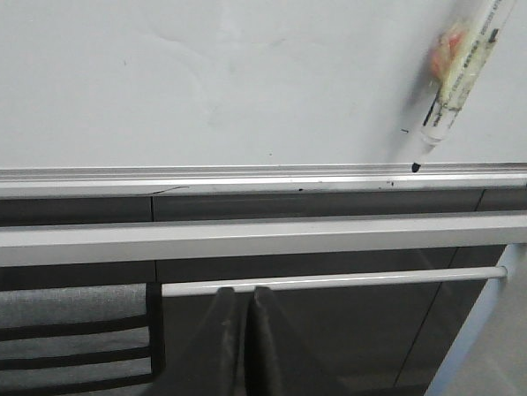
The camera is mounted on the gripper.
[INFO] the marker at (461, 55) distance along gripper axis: 0.15 m
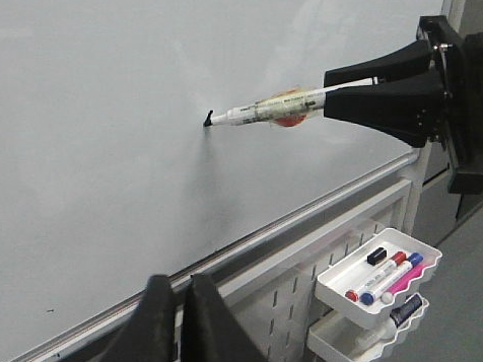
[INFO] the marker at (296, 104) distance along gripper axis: 0.26 m
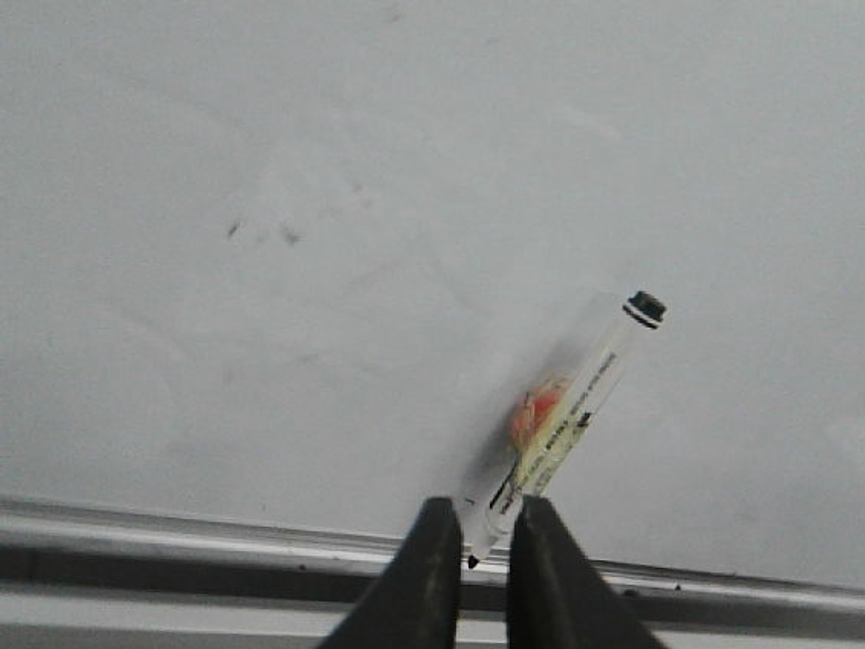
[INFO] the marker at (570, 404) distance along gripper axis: 0.17 m
